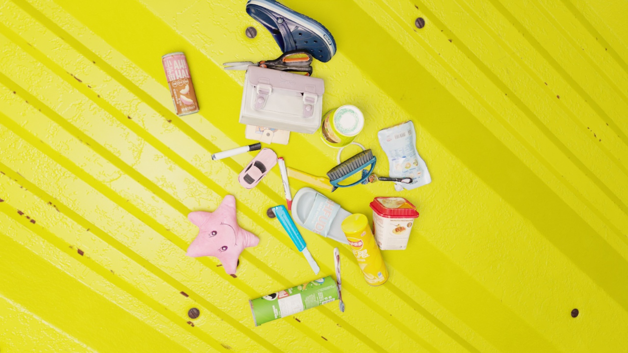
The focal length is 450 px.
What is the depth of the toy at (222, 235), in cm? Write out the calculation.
Edges: (229, 194), (229, 274)
Physical span across the line of sight ≈ 20.4 cm
Apparent span = 274 − 194 = 80 px
Distance = focal length × physical span ÷ apparent span = 450 × 20.4 ÷ 80 = 114.8 cm
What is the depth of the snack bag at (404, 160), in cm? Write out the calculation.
Edges: (393, 126), (414, 188)
Physical span across the line of sight ≈ 18.5 cm
Apparent span = √((414 − 393)² + (188 − 126)²) = 65 px
Distance = focal length × physical span ÷ apparent span = 450 × 18.5 ÷ 65 = 128.1 cm
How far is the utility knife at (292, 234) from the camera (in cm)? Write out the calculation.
Edges: (274, 206), (319, 270)
Physical span across the line of sight ≈ 21.1 cm
Apparent span = √((319 − 274)² + (270 − 206)²) = 78 px
Distance = focal length × physical span ÷ apparent span = 450 × 21.1 ÷ 78 = 121.7 cm
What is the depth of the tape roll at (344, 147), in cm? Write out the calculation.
Edges: (336, 161), (364, 146)
Physical span across the line of sight ≈ 8.8 cm
Apparent span = √((364 − 336)² + (161 − 146)²) = 32 px
Distance = focal length × physical span ÷ apparent span = 450 × 8.8 ÷ 32 = 123.8 cm
